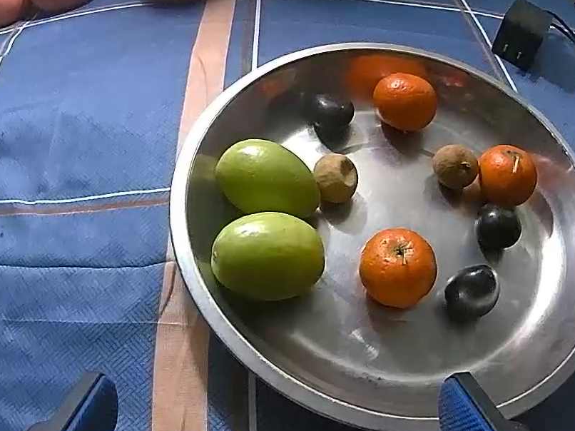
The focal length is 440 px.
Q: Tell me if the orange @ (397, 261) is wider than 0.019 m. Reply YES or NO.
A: YES
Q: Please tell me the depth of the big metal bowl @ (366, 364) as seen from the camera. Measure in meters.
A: approximately 0.195 m
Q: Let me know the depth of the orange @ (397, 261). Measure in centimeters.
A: approximately 18.8 cm
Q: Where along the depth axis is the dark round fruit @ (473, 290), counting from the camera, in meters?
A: approximately 0.190 m
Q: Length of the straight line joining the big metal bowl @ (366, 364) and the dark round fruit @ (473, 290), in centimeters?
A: approximately 6.1 cm
